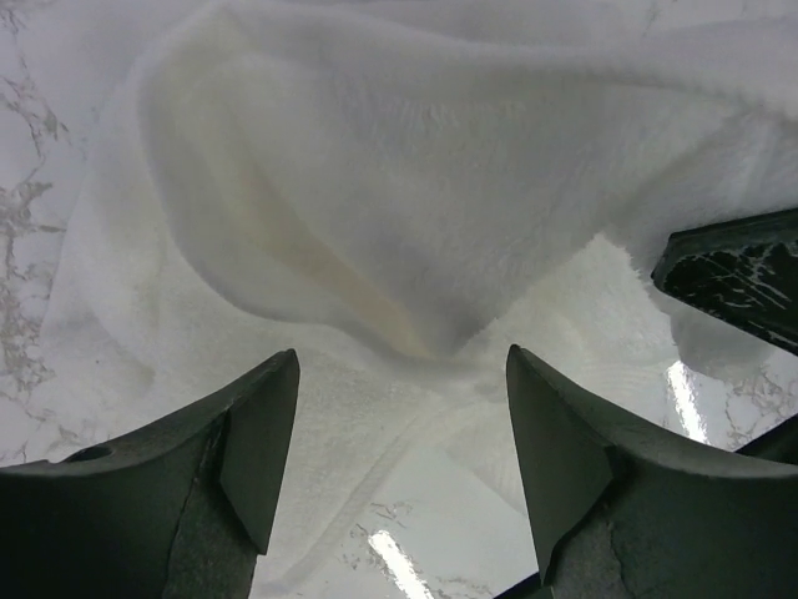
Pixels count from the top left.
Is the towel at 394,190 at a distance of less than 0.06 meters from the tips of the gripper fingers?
Nope
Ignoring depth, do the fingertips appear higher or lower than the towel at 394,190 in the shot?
Lower
